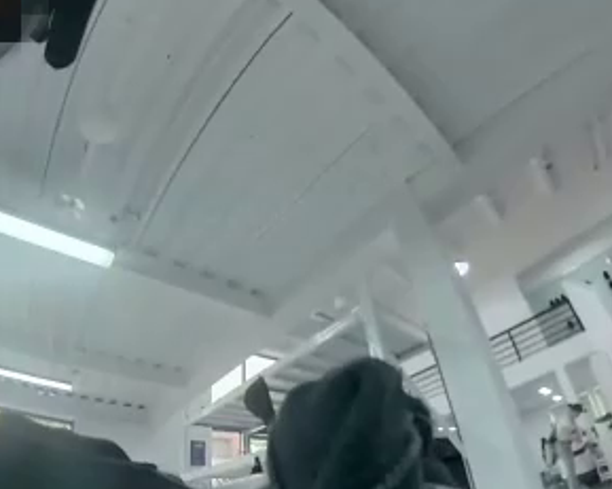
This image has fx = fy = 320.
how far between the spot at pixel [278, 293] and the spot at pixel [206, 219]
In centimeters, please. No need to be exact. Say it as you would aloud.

Ninety-five centimetres

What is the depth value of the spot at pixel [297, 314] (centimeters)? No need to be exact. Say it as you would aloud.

Two hundred sixty centimetres

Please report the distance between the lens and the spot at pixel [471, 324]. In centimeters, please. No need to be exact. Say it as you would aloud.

One hundred thirty centimetres

